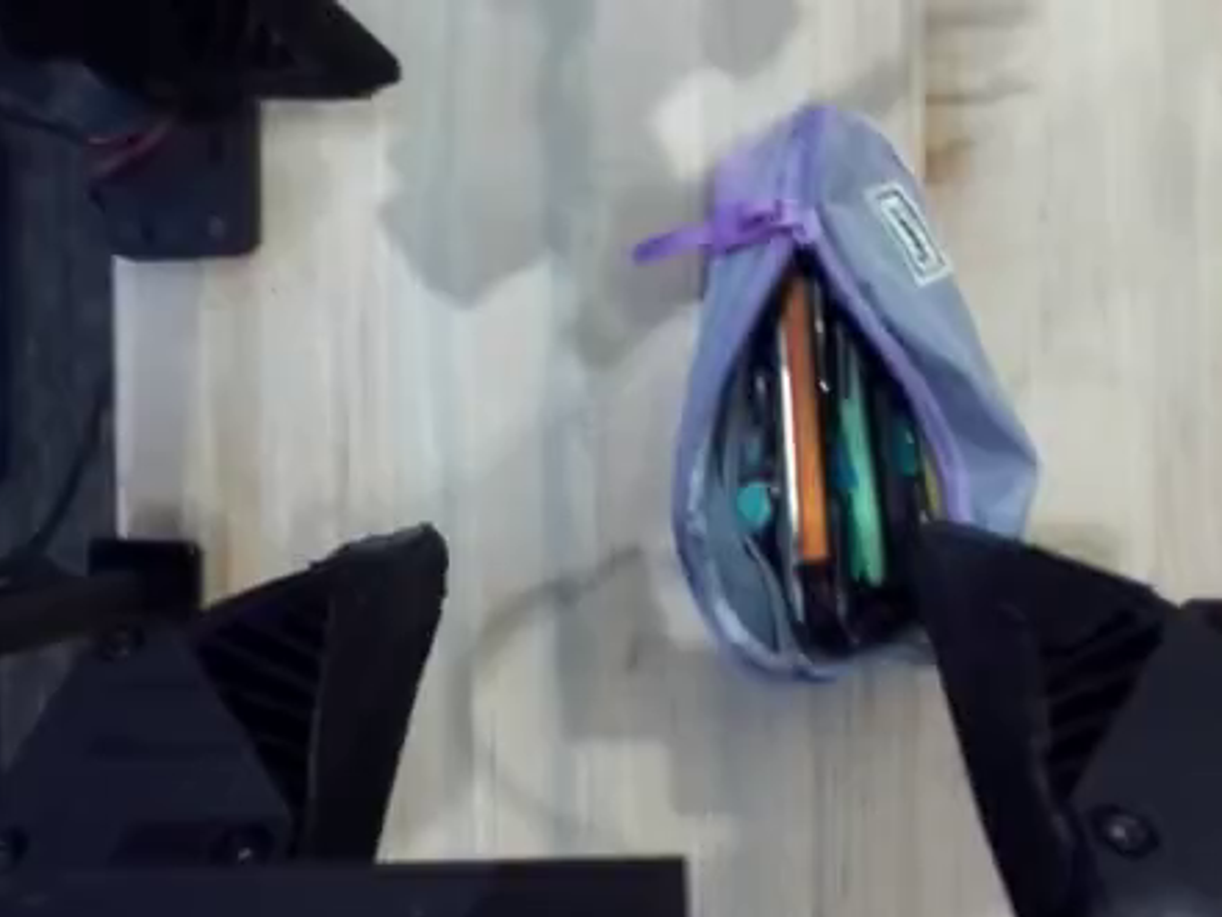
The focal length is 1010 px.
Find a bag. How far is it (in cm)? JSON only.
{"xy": [816, 211], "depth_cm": 33.4}
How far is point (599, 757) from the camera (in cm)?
43.5
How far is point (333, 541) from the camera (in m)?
0.449
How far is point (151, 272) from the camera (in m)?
0.459
